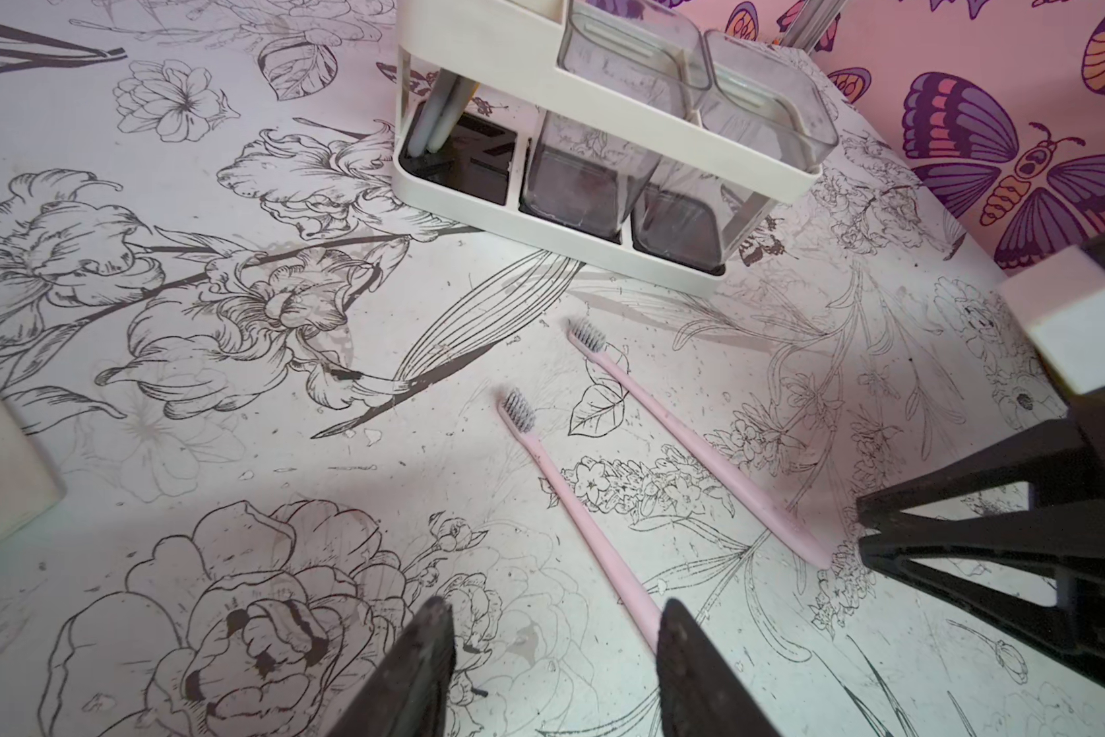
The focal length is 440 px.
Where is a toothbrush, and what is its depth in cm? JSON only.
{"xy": [585, 336], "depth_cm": 26.1}
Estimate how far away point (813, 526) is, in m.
0.250
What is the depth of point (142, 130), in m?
0.230
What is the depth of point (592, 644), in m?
0.184
